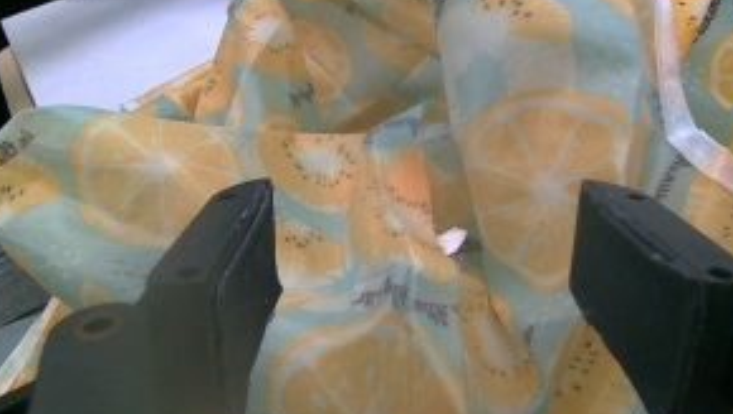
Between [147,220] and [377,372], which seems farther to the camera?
[147,220]

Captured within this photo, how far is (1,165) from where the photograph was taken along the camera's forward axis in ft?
0.53

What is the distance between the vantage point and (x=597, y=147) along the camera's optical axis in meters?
0.14

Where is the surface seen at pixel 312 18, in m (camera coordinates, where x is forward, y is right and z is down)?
(0.248, -0.025, -0.086)

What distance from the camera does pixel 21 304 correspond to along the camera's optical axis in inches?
47.30

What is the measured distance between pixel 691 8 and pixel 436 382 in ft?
0.44

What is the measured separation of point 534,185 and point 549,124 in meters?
0.02

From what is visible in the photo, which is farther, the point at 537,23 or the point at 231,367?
the point at 537,23

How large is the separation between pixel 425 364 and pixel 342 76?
0.16 metres

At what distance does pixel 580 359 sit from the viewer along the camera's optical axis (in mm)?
129

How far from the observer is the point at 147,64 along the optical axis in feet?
1.34

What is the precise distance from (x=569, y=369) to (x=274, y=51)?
17.4cm

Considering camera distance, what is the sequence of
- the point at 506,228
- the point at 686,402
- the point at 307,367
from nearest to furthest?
the point at 686,402, the point at 307,367, the point at 506,228

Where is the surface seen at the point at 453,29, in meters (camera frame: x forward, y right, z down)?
(0.152, 0.025, -0.050)

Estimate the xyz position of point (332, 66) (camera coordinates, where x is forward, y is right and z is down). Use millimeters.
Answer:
(252, -16, -65)

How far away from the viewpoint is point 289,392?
0.410ft

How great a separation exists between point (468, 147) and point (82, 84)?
35.2 centimetres

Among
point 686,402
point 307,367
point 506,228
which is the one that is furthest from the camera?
point 506,228

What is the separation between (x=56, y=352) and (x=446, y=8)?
130 mm

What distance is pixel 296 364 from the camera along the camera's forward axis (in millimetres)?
125

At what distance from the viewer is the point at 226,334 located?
74 mm

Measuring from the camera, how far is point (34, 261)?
0.485ft

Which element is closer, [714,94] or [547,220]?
[547,220]
